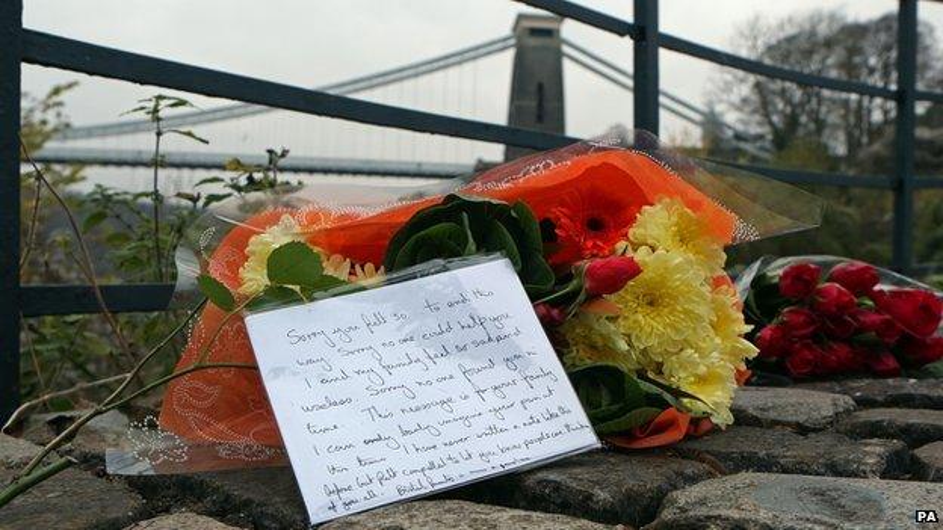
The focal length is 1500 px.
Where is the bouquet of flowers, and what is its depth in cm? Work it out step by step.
Position in the image: (562, 251)
Edge pixels: (182, 287), (816, 221)
Span in pixels = √((816 - 182)² + (287 - 221)²) = 637 px
True span ≈ 50.6 cm
Distance = focal length · true span / span in pixels = 1500 · 50.6 / 637 = 119.2 cm
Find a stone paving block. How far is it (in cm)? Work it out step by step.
Position in the image: (798, 453)
Edge pixels: (674, 447), (907, 459)
Span in pixels = √((907 - 674)² + (459 - 447)²) = 233 px
True span ≈ 18.4 cm
Distance = focal length · true span / span in pixels = 1500 · 18.4 / 233 = 118.5 cm
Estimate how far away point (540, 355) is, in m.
1.130
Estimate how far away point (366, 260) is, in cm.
122.1
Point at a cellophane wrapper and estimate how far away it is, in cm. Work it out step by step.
Position in the image: (366, 230)
Edge pixels: (106, 453), (795, 187)
Span in pixels = √((795 - 106)² + (453 - 187)²) = 739 px
True span ≈ 60.5 cm
Distance = focal length · true span / span in pixels = 1500 · 60.5 / 739 = 122.8 cm
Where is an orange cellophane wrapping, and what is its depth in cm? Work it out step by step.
Position in the image: (369, 240)
Edge pixels: (165, 394), (668, 172)
Span in pixels = √((668 - 165)² + (394 - 172)²) = 550 px
True span ≈ 44.3 cm
Distance = focal length · true span / span in pixels = 1500 · 44.3 / 550 = 120.8 cm
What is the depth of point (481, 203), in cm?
118.6
